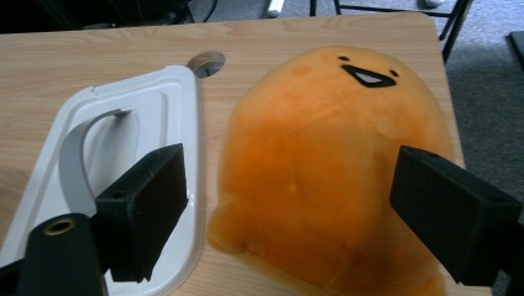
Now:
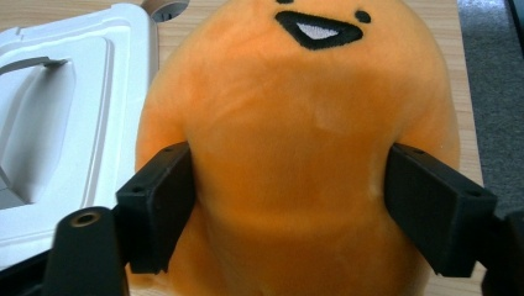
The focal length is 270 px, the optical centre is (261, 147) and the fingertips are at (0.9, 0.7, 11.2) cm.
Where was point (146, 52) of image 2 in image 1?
[194, 102]
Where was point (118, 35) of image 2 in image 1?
[170, 89]
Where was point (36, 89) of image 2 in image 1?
[109, 133]
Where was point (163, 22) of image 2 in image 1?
[205, 78]
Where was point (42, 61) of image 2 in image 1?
[115, 112]
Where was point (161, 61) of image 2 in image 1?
[205, 108]
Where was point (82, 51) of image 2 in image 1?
[143, 103]
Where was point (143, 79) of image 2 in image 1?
[193, 123]
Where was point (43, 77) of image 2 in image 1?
[114, 124]
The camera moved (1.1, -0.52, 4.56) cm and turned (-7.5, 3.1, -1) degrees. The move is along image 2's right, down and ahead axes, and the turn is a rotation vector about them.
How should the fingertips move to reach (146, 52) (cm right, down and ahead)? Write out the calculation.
Match in image 1: (194, 102)
Lens distortion: small
With the camera's turn undone = (194, 102) rotated by (7.5, -3.1, 1) degrees = (177, 62)
Parallax in x = 177 - 146 = 31 px
Pixels from centre = 177 - 261 = -84 px
Depth = (focal length · move right - pixels from centre · move ahead) / parallax = (270 · 1.1 - (-84) · 4.56) / 31 = (297 - (-383.04)) / 31 = 680.04 / 31 = 21.9 cm
Right of the camera = (x - centre x) · depth / focal length = (146 - 261) · 21.9 / 270 = -9.3 cm
Down from the camera = (y - centre y) · depth / focal length = (52 - 147) · 21.9 / 270 = -7.7 cm
From the fingertips = (right, down, depth) - fingertips = (-9.3, -7.7, 21.9) - (0.9, 0.7, 11.2) = (-10.2, -8.4, 10.7) cm
Between the fingers? no
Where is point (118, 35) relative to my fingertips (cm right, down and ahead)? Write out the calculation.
Match in image 1: (170, 89)
Lens distortion: small
With the camera's turn undone = (170, 89) rotated by (7.5, -3.1, 1) degrees = (151, 47)
Parallax in x = 151 - 118 = 33 px
Pixels from centre = 151 - 261 = -110 px
Depth = (focal length · move right - pixels from centre · move ahead) / parallax = (270 · 1.1 - (-110) · 4.56) / 33 = (297 - (-501.6)) / 33 = 798.6 / 33 = 24.2 cm
Right of the camera ≈ -13.0 cm
Down from the camera ≈ -10.2 cm
From the fingertips = (right, down, depth) - fingertips = (-13.0, -10.2, 24.2) - (0.9, 0.7, 11.2) = (-13.9, -10.9, 13.0) cm
Between the fingers? no
